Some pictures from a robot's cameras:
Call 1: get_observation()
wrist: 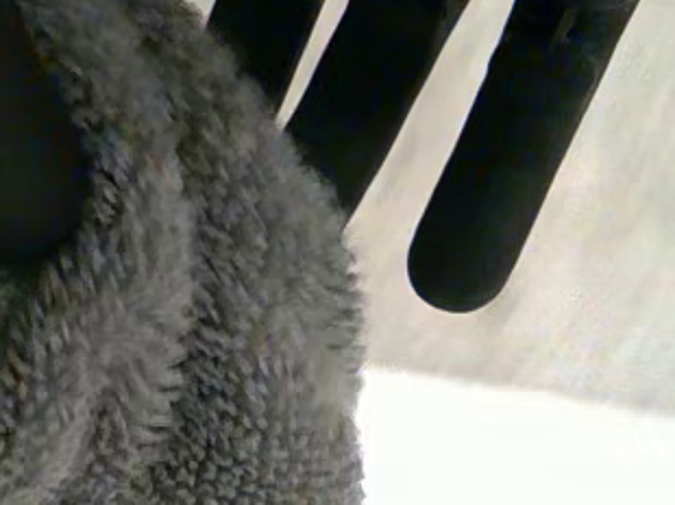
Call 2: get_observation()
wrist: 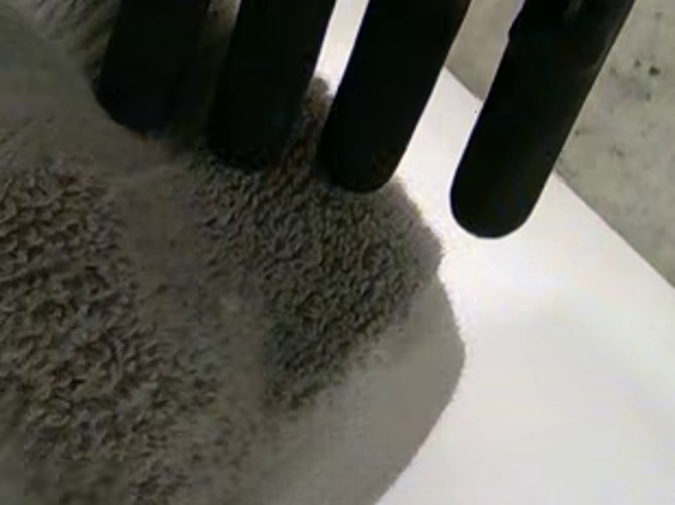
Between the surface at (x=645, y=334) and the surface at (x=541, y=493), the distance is 19.8 centimeters.
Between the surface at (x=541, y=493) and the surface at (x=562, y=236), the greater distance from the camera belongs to the surface at (x=562, y=236).
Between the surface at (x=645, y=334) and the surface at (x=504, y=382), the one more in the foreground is the surface at (x=504, y=382).
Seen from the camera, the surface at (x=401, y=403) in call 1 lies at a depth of 56.0 centimeters.
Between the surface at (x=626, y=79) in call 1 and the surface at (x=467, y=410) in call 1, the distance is 23.6 centimeters.
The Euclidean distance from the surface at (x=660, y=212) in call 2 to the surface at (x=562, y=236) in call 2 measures 12.8 centimeters.
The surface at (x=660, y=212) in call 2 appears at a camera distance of 53.5 centimeters.
